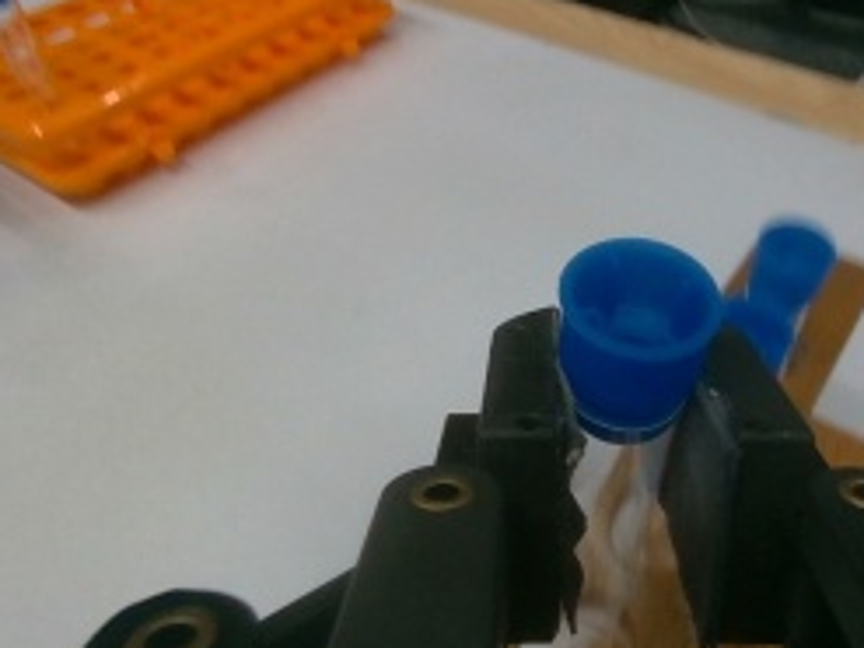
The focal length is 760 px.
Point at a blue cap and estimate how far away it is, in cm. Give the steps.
Pixel: (638, 292)
Endpoints: (641, 239), (641, 439)
Span in pixels = 439 - 239 = 200 px
Actual span ≈ 2.3 cm
Depth = focal length * actual span / span in pixels = 760 * 2.3 / 200 = 8.7 cm
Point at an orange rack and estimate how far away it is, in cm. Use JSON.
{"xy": [190, 36], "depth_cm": 40.6}
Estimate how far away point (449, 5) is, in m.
0.570
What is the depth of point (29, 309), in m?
0.328
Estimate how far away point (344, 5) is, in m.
0.458
